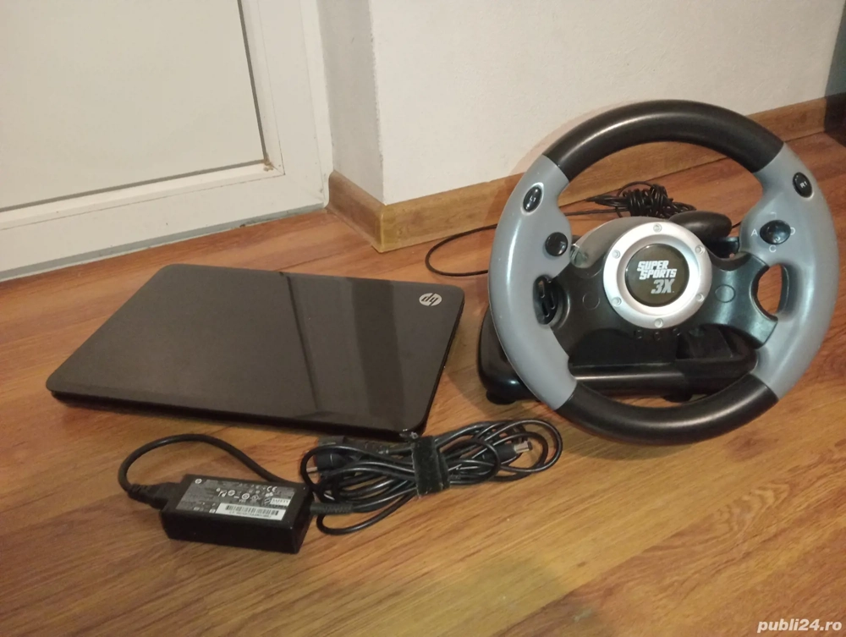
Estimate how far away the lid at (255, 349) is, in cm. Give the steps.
Opposite edges: (69, 356), (439, 385)
Real size: about 39.5 cm
Size in pixels = sqrt((439 - 69)^2 + (385 - 356)^2) = 371 px
Focal length: about 680 px
Distance = focal length * real size / size in pixels = 680 * 39.5 / 371 = 72.4 cm
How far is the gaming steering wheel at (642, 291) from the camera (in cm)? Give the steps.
Opposite edges: (489, 272), (840, 272)
Real size: about 27.2 cm
Size in pixels = 840 - 489 = 351 px
Distance = focal length * real size / size in pixels = 680 * 27.2 / 351 = 52.7 cm
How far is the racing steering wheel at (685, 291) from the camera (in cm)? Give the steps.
Opposite edges: (489, 272), (840, 272)
Real size: about 27.2 cm
Size in pixels = 840 - 489 = 351 px
Distance = focal length * real size / size in pixels = 680 * 27.2 / 351 = 52.7 cm
